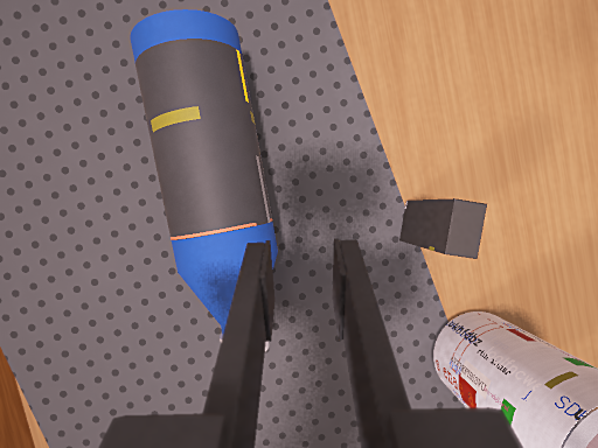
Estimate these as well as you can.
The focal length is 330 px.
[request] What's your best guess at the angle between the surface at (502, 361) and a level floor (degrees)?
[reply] 90°
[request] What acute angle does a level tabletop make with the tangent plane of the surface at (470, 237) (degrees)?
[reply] 0°
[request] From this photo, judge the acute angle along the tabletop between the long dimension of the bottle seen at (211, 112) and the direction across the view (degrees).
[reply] 80°
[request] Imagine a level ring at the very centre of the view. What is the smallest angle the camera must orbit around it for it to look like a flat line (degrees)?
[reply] 86°
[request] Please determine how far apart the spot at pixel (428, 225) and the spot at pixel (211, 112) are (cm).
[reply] 14.4cm
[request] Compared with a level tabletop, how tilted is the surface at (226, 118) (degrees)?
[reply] 34°
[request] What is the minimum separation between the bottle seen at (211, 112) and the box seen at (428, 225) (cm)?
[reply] 9.1cm
